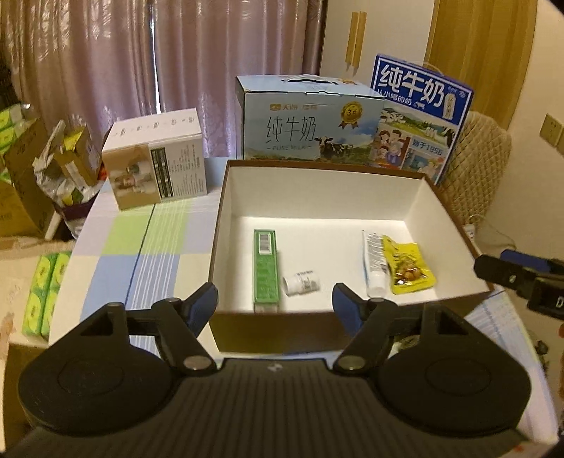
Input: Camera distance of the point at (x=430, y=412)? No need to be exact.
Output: About 4 cm
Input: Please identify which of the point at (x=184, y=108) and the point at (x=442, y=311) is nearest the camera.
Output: The point at (x=442, y=311)
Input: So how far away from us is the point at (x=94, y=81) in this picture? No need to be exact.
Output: About 96 cm
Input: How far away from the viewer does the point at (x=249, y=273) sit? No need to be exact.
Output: About 38 cm
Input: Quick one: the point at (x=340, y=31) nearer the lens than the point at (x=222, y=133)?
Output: Yes
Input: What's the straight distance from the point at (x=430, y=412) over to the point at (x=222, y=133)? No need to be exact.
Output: About 144 cm
